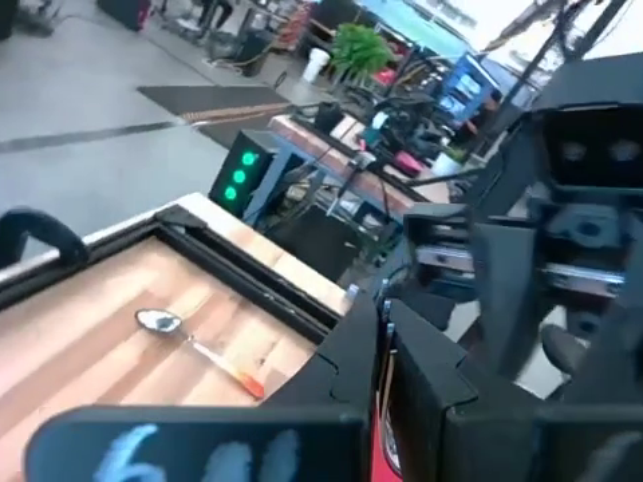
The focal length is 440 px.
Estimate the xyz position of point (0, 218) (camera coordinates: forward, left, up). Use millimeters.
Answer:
(481, 346, 24)

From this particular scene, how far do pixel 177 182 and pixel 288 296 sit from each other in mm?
2181

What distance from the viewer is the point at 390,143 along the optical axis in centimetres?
158.0

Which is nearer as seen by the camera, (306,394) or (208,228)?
(306,394)

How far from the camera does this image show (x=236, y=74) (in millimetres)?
5460

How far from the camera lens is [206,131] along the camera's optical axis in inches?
138.29

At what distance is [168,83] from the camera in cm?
400.7

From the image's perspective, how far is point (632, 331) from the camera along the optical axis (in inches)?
5.43

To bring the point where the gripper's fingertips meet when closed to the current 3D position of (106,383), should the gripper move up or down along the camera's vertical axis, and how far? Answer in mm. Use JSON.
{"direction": "down", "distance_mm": 114}

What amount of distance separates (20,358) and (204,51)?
224.62 inches

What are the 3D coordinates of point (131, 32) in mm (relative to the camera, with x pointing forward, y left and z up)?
(4707, 2014, 2220)

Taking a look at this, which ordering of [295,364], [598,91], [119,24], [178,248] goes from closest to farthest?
[598,91]
[295,364]
[178,248]
[119,24]

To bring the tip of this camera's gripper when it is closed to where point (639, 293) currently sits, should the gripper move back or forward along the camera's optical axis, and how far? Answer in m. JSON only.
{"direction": "forward", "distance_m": 0.034}

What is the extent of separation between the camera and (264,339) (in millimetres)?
577

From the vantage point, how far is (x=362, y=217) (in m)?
2.894

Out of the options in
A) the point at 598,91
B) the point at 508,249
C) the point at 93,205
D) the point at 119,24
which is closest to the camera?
the point at 598,91

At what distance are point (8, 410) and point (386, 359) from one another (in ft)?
1.279

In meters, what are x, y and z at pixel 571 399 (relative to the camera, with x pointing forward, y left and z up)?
(0.131, -0.078, -0.050)

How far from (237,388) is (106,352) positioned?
0.461 ft

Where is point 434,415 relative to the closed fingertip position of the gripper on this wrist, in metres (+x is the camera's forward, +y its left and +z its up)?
(-0.046, -0.001, -0.006)

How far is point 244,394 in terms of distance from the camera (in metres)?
0.485

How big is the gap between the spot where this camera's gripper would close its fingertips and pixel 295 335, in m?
0.524

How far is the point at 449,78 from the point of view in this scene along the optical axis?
8.744 feet

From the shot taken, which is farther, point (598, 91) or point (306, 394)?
point (598, 91)

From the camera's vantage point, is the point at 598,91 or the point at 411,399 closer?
the point at 411,399

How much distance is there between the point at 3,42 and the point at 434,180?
10.071ft

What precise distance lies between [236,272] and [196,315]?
4.28 inches
